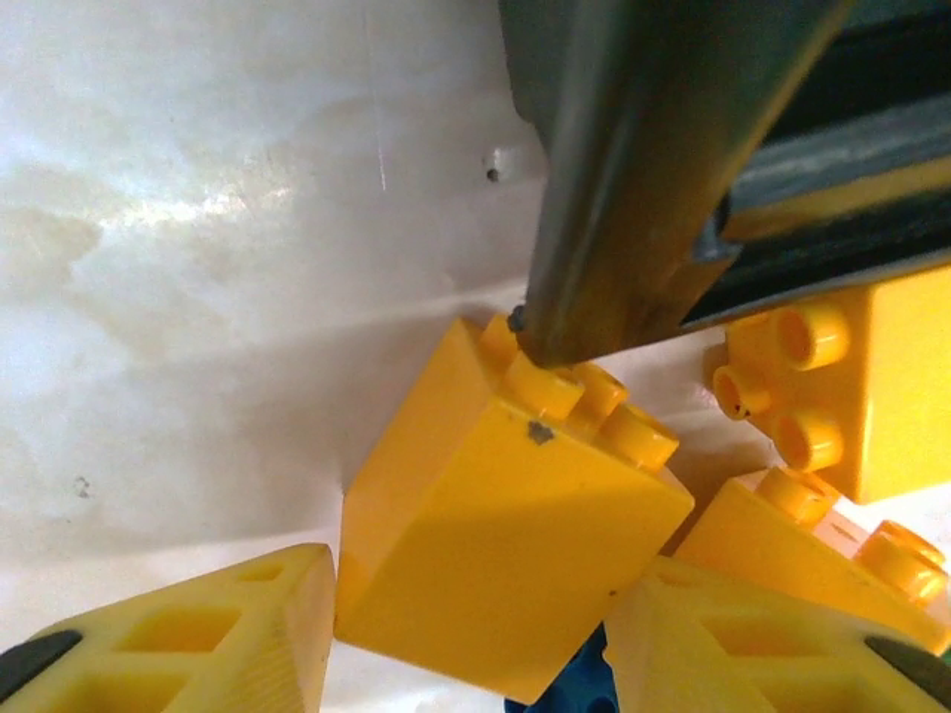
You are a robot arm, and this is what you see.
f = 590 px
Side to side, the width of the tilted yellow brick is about 4 centimetres.
